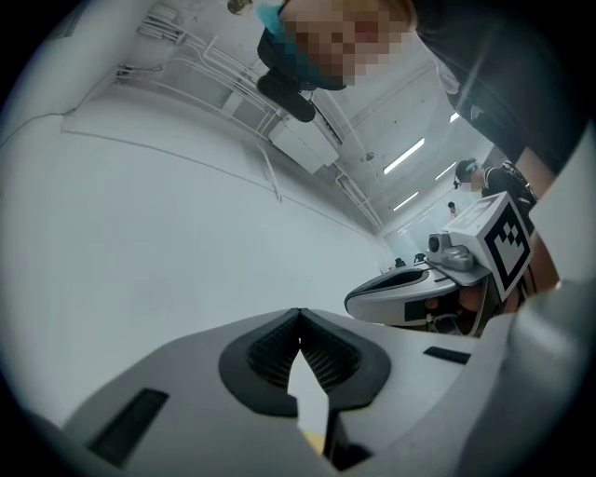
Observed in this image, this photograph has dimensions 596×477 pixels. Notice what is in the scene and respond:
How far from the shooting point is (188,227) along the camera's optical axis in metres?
0.509

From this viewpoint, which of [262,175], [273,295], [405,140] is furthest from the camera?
[405,140]

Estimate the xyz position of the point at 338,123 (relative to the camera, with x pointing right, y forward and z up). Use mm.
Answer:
(709, 2015, 2037)

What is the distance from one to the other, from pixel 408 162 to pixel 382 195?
4.988ft

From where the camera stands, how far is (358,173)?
11.352 ft

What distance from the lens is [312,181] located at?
2732 mm

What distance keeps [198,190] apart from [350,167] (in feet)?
11.472

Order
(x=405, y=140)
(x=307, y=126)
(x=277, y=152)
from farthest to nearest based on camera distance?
(x=405, y=140) > (x=277, y=152) > (x=307, y=126)

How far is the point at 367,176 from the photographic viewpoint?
3660 mm

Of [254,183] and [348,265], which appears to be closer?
[254,183]

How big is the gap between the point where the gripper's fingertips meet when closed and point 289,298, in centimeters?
64.5

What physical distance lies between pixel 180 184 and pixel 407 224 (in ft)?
25.072

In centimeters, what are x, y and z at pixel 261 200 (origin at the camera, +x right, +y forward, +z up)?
(-27.6, 101.3, 28.7)

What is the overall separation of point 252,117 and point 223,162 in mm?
1026

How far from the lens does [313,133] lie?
153.7cm

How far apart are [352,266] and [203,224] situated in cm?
157.9

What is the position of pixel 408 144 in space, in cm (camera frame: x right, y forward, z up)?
(311.7, 293.0, 267.2)

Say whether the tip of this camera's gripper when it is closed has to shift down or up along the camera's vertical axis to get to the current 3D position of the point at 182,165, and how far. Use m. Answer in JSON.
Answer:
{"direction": "up", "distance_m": 0.480}

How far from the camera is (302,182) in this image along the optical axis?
7.328 ft

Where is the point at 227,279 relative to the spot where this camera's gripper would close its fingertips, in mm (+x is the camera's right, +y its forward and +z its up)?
(-294, 416, -113)

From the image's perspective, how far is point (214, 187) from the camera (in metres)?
0.735

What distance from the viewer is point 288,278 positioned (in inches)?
30.75

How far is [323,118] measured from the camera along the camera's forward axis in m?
1.435

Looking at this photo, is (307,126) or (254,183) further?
(307,126)

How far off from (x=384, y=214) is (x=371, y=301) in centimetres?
703.3

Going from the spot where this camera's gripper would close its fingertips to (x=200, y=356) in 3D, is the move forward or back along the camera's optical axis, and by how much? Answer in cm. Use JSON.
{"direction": "back", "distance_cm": 6.0}

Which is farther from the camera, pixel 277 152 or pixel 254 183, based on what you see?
pixel 277 152
